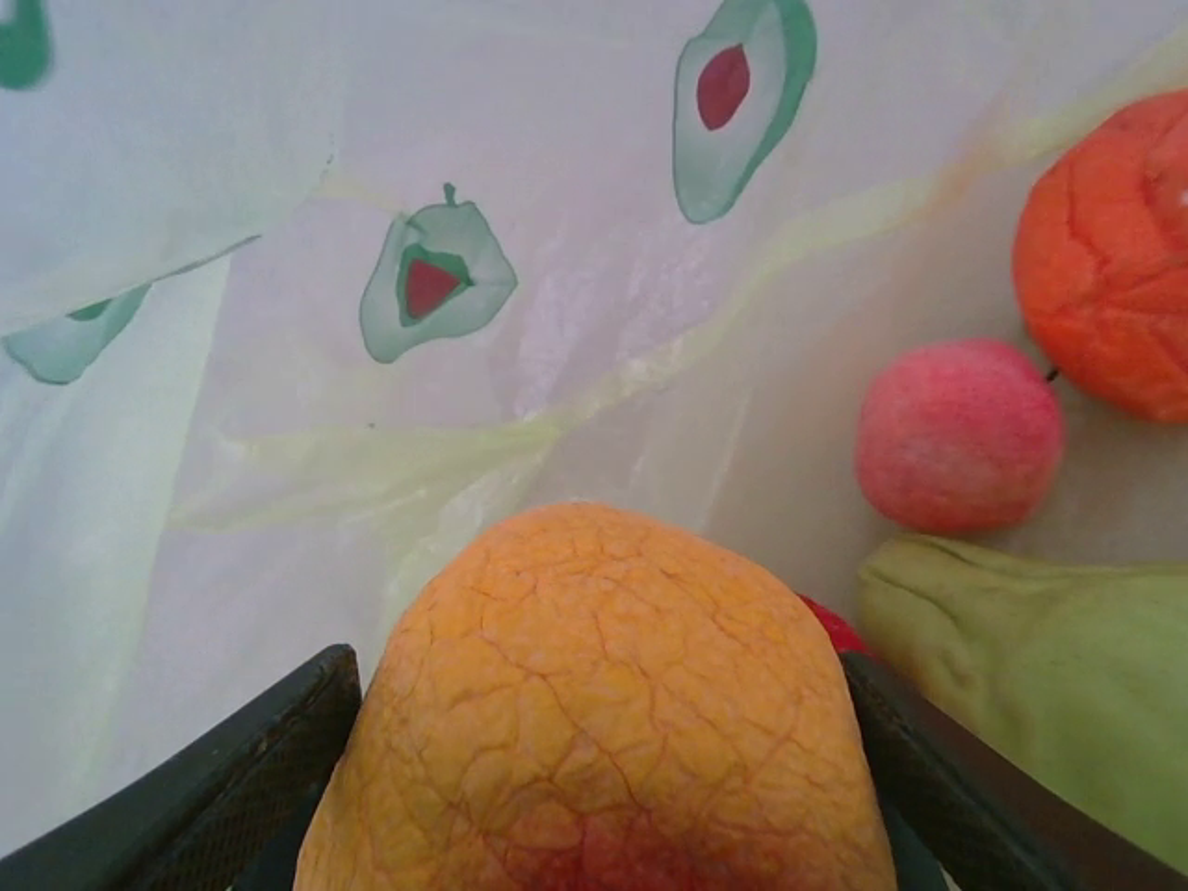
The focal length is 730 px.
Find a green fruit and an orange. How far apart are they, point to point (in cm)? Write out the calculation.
Green fruit: at (1058, 663), depth ≈ 10.2 cm
Orange: at (1103, 223), depth ≈ 13.0 cm
Difference across the image ≈ 7.5 cm
Depth difference = 13.0 - 10.2 = 2.8 cm
Distance = sqrt(difference across the image^2 + depth difference^2) = sqrt(7.5^2 + 2.8^2) = 8.0 cm
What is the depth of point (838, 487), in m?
0.19
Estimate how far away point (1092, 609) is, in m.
0.10
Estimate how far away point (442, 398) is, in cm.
22.3
